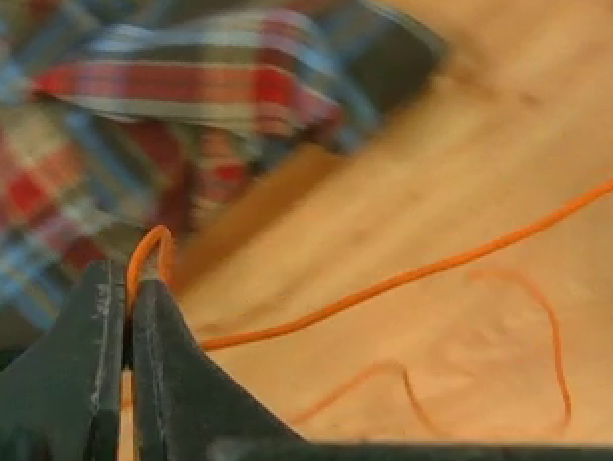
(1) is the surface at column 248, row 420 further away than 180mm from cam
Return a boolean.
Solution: false
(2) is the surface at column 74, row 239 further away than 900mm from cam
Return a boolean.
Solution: false
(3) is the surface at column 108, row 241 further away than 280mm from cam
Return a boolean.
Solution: true
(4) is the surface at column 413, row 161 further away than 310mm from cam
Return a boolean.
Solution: true
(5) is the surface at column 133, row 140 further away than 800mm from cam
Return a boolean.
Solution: false
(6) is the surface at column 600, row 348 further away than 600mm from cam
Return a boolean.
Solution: false
